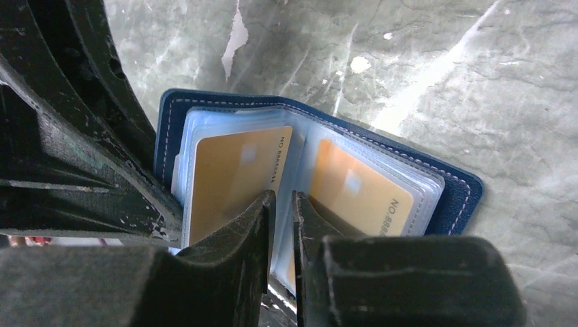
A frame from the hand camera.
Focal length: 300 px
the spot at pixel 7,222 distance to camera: 11.4 centimeters
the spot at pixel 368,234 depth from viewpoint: 11.9 centimeters
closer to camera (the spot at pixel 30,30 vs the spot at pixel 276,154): the spot at pixel 30,30
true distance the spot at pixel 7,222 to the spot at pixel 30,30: 7.4 centimeters
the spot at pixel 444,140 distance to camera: 10.8 centimeters
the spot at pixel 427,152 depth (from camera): 11.3 centimeters
